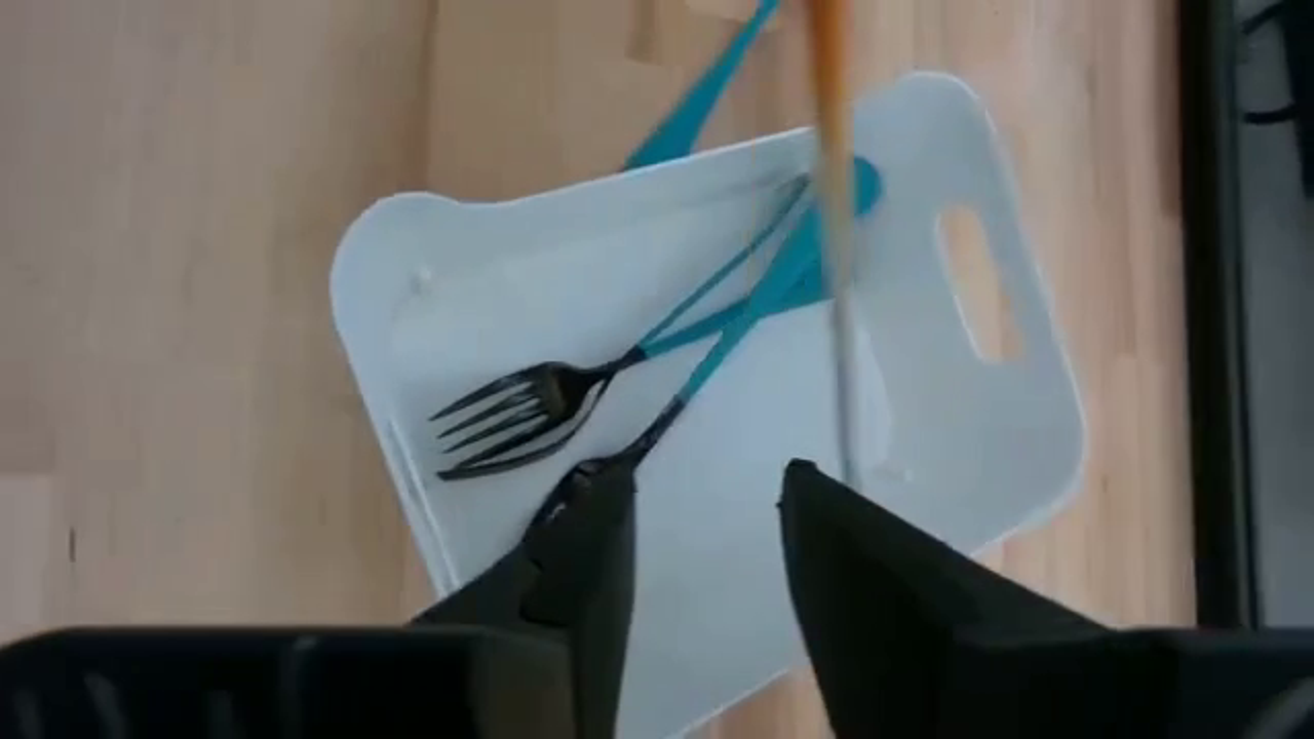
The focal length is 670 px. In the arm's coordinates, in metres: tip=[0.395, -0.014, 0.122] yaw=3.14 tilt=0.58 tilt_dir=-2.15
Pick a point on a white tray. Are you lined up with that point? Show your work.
White tray: pixel (481, 288)
Spot straight below the gripper: (560, 467)
Gap right in the picture ≈ -0.028 m
Gap up in the picture ≈ 0.059 m
Picture right, in the arm's axes = (cos(yaw), sin(yaw)) = (cos(3.14), sin(3.14)) = (-1.000, 0.002)
Picture up, in the arm's axes = (-sin(yaw), cos(yaw)) = (-0.002, -1.000)
Move = gap right × picture right + gap up × picture up = -0.028 × (-1.000, 0.002) + 0.059 × (-0.002, -1.000) = (0.028, -0.059) m
Goal = tip + move = (0.395, -0.014) + (0.028, -0.059) = (0.423, -0.073) m
Distance to move = √(0.028² + (-0.059)²) = 0.065 m
Lined up (within 0.02 m)? 0.065 ≥ 0.02, so no
